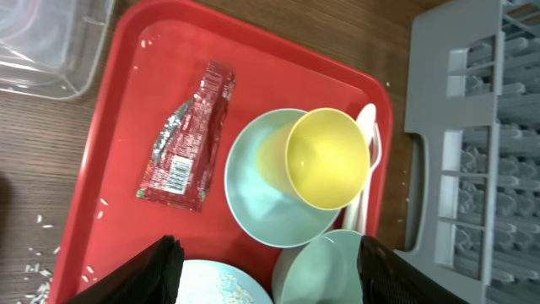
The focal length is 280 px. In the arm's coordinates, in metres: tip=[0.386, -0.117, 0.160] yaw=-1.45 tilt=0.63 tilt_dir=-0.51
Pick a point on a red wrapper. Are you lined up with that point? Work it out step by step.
Red wrapper: pixel (187, 138)
Where the gripper would land if lowered vertically: (197, 196)
Gap right in the picture ≈ -0.010 m
Gap up in the picture ≈ 0.051 m
Picture right, in the arm's axes = (cos(yaw), sin(yaw)) = (cos(-1.45), sin(-1.45)) = (0.121, -0.993)
Picture up, in the arm's axes = (-sin(yaw), cos(yaw)) = (0.993, 0.121)
Move = gap right × picture right + gap up × picture up = -0.010 × (0.121, -0.993) + 0.051 × (0.993, 0.121) = (0.049, 0.016) m
Target = tip + move = (0.386, -0.117) + (0.049, 0.016) = (0.435, -0.101) m
Length of the move = √(0.049² + 0.016²) = 0.052 m
Lined up (within 0.02 m)? 0.052 ≥ 0.02, so no
